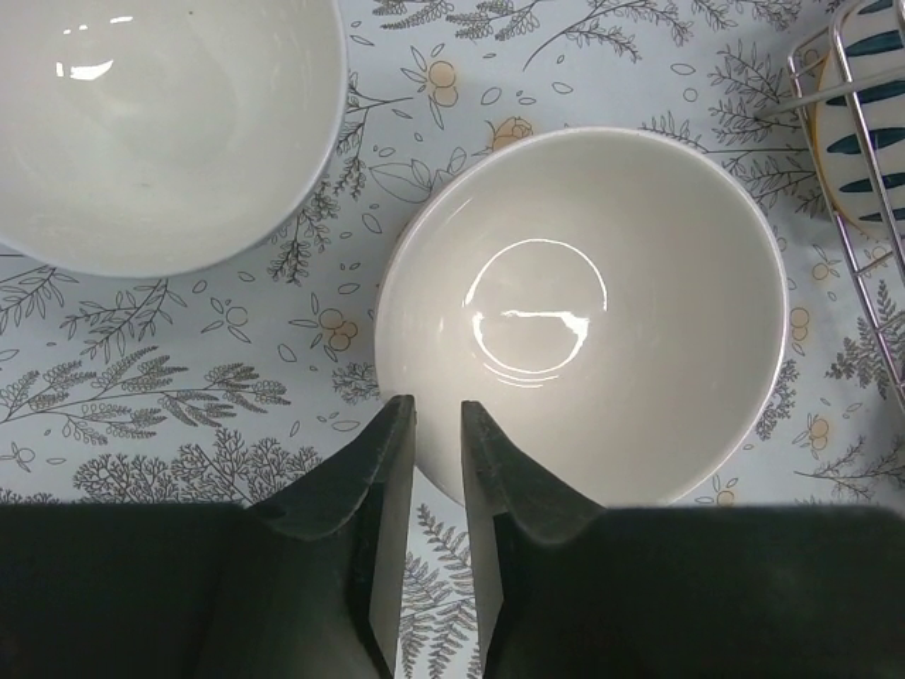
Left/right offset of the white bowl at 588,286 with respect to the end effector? 2.1 in right
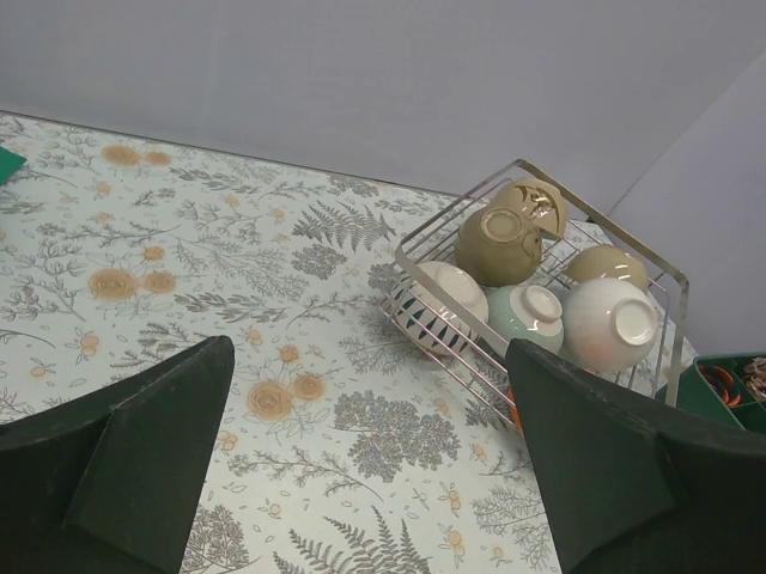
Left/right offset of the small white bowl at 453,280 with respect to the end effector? 3.3 in right
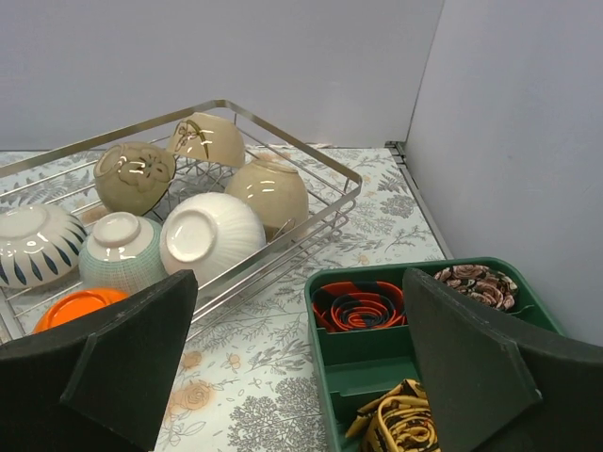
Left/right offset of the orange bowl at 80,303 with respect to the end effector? 8.0 in left
